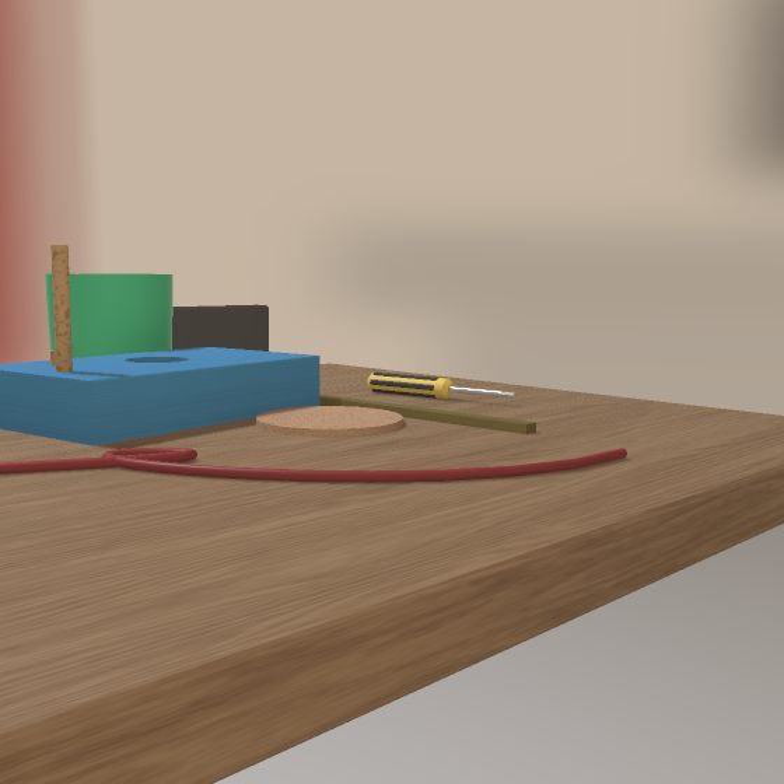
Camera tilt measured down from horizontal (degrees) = 7°
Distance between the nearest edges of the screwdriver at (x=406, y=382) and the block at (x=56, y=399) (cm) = 7.1 centimetres
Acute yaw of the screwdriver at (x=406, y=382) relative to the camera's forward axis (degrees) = 55°
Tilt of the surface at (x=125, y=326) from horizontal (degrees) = 88°
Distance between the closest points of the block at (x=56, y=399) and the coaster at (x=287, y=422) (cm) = 0.7 centimetres
